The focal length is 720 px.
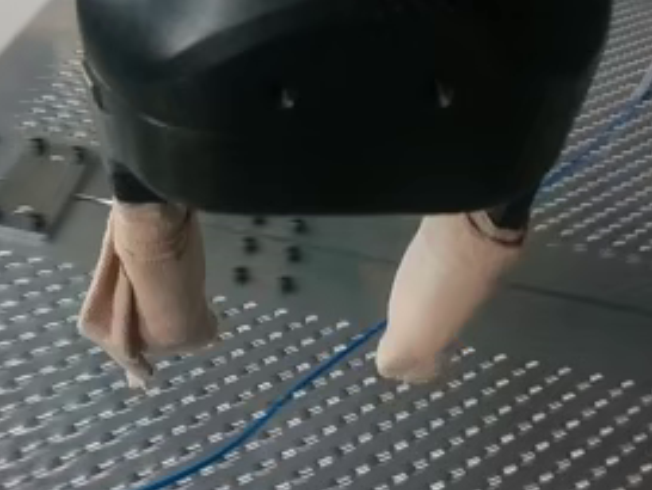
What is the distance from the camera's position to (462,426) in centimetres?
41.6

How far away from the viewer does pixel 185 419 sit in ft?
1.26

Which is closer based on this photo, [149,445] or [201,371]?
[149,445]

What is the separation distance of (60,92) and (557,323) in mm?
424

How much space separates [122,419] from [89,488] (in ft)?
0.14

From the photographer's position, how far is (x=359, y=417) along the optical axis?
0.41 metres

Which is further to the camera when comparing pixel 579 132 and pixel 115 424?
pixel 579 132

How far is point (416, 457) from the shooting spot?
1.295 feet

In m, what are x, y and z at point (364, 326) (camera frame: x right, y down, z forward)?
(0.024, 0.051, 0.460)

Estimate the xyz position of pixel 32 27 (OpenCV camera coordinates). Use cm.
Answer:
(-26.9, -19.9, 65.8)

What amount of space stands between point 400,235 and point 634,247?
0.596 ft

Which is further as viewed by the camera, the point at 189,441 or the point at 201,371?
the point at 201,371

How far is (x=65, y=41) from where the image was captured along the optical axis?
65.1 cm

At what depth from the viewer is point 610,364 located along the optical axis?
0.47 metres

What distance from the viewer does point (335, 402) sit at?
41.2 cm

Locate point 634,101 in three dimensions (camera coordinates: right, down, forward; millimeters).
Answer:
(298, -138, 748)

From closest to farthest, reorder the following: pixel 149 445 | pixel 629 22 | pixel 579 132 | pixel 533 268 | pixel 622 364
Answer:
1. pixel 149 445
2. pixel 622 364
3. pixel 533 268
4. pixel 579 132
5. pixel 629 22

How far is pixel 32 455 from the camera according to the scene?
351 millimetres

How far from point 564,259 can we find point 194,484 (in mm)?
323

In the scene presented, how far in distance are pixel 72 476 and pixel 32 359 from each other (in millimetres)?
80

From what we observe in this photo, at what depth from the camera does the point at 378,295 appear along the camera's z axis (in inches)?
19.00

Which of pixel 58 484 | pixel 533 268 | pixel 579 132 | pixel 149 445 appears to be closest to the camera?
pixel 58 484

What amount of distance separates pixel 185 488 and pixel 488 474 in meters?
0.16
